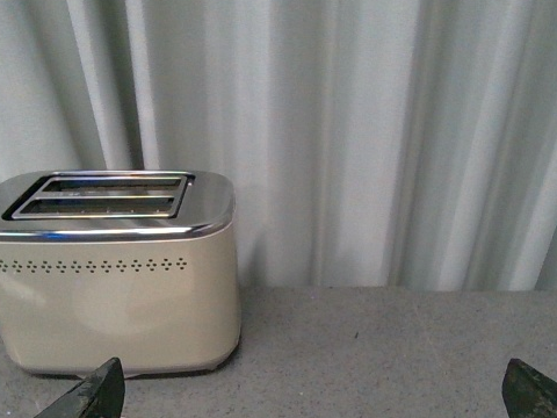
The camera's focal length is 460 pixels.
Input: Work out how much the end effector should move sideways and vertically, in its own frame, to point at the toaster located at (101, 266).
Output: left: 15.7 cm, then down: 13.7 cm
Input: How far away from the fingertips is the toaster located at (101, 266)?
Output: 35.0 cm
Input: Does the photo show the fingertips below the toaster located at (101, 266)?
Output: yes
